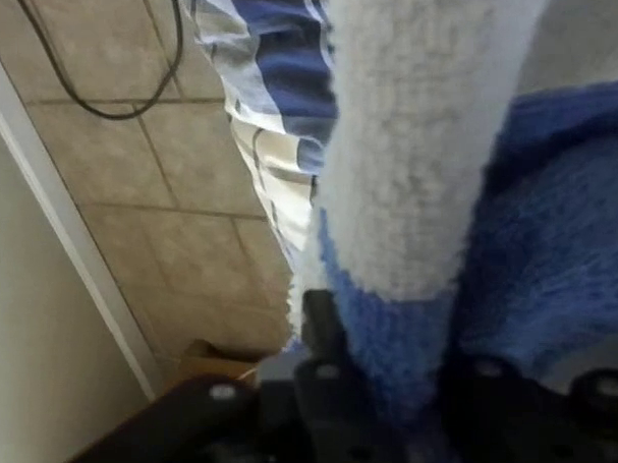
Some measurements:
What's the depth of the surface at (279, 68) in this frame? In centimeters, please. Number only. 49.4
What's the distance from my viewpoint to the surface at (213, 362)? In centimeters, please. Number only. 219.3
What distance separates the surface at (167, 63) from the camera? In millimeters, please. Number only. 1614
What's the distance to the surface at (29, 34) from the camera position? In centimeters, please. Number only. 171.4
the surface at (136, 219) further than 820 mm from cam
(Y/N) Y
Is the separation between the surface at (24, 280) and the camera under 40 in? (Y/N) N
